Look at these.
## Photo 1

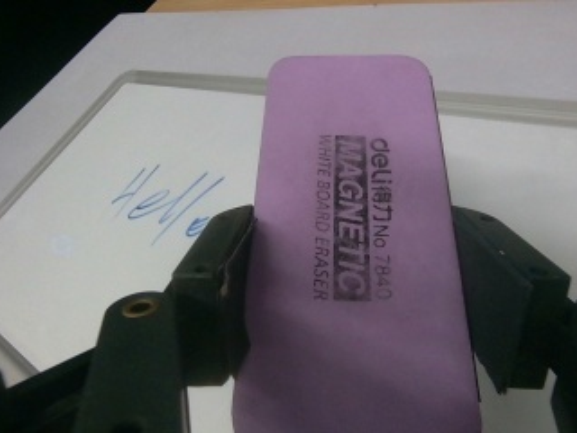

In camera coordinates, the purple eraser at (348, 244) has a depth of 8.6 cm.
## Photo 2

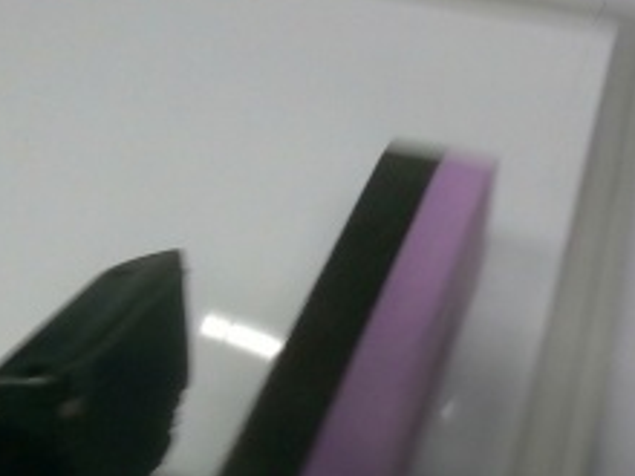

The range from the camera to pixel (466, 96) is 24.9 cm.
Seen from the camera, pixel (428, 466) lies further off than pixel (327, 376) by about 3.4 cm.
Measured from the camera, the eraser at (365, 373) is 12.9 cm away.
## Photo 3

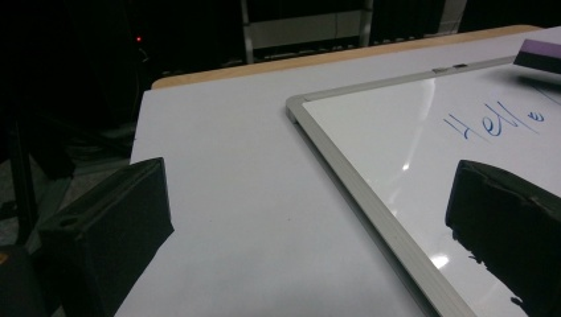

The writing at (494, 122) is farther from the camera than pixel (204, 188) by 3.7 cm.
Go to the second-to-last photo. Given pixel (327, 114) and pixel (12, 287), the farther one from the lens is pixel (327, 114).
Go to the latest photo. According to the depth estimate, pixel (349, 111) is 30.7 cm from the camera.
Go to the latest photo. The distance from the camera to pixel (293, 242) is 19.2 cm.
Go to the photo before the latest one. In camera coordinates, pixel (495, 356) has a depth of 18.0 cm.
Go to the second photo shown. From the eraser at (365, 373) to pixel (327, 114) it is 14.4 cm.
